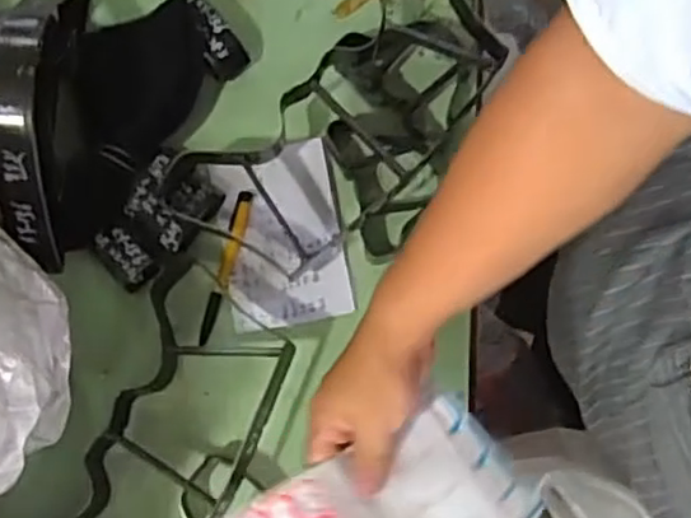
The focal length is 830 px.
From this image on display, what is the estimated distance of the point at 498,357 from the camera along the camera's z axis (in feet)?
2.770

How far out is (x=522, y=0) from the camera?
1.307 metres

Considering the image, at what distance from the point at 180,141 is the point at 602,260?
1.208ft

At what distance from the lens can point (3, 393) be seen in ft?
1.604

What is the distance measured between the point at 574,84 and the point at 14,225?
1.439 feet

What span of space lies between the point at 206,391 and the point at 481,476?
0.243m

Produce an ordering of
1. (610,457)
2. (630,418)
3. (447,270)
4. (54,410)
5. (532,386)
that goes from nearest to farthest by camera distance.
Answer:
(447,270) < (630,418) < (54,410) < (610,457) < (532,386)

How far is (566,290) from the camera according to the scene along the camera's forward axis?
2.138 ft

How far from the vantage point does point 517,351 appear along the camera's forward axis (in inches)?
33.61

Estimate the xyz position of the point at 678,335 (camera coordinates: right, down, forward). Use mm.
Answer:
(190, 44, 471)

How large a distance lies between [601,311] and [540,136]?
178 mm

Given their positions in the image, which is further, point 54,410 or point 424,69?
point 424,69

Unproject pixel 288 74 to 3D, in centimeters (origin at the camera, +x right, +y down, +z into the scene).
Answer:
(-5.2, -16.6, 75.1)

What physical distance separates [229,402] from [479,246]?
291mm

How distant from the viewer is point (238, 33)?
2.374 ft

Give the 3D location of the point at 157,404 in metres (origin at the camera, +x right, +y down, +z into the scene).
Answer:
(-0.156, 0.120, 0.682)

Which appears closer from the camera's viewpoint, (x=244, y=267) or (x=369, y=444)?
(x=369, y=444)

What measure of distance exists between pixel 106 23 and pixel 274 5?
15.4 centimetres

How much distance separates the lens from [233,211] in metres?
0.714

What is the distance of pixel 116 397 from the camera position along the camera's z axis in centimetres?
68.2

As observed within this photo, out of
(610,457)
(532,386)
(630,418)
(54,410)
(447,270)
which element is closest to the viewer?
(447,270)

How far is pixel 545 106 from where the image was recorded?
42.5 cm

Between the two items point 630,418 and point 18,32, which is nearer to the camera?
point 630,418
